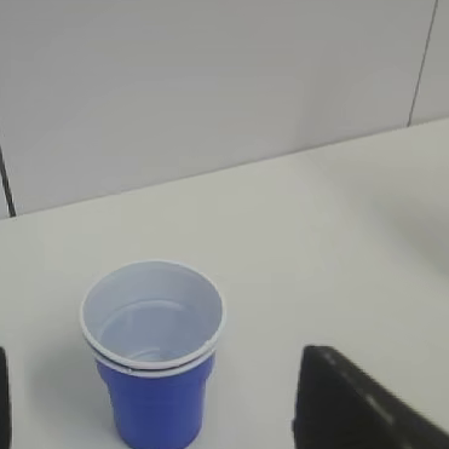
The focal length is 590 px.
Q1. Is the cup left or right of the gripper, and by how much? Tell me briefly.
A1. Roughly 0.3 centimetres right.

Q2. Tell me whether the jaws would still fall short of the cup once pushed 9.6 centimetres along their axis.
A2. yep

